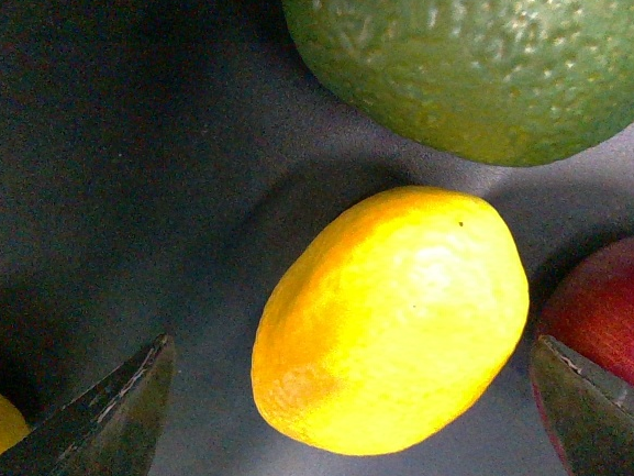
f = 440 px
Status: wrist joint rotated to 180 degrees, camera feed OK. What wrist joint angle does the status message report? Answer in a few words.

180 degrees

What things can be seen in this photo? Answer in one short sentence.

There is a yellow fruit, a bumpy green fruit, part of a dark red fruit, a bit of something yellow at the left edge, and two gripper fingers on a dark surface.

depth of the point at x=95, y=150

~13.7 cm

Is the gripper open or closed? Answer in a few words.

It is open.

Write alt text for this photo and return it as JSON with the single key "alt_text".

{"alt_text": "Close-up of a yellow fruit on a dark surface, with a bumpy green fruit above it and a dark red fruit to the right, seen between two gripper fingers."}

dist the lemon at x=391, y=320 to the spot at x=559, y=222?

~7.3 cm

